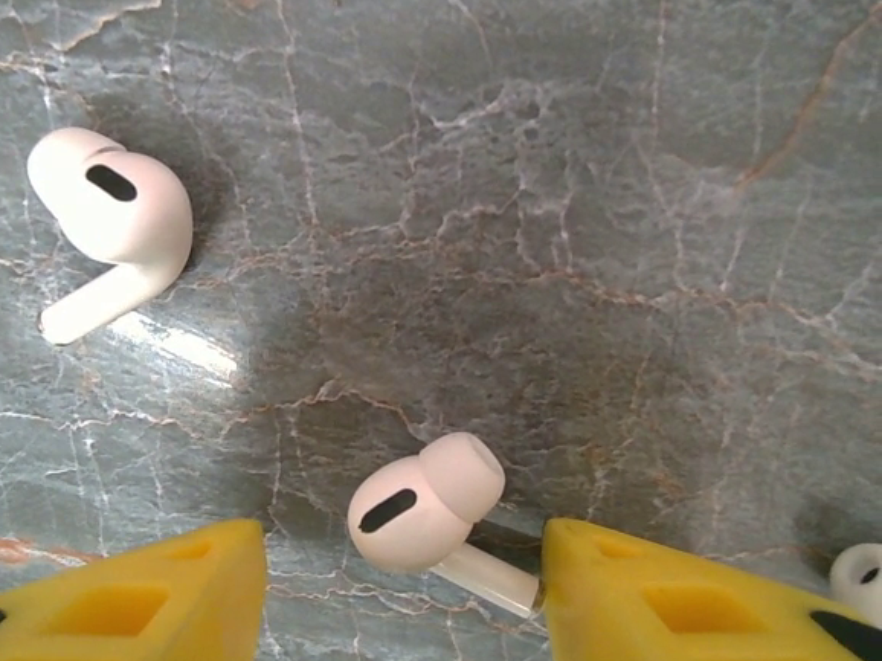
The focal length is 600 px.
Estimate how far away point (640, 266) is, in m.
0.08
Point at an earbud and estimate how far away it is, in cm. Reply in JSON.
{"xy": [121, 205], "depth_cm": 7.0}
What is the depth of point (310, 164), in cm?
7.9
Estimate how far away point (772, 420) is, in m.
0.08
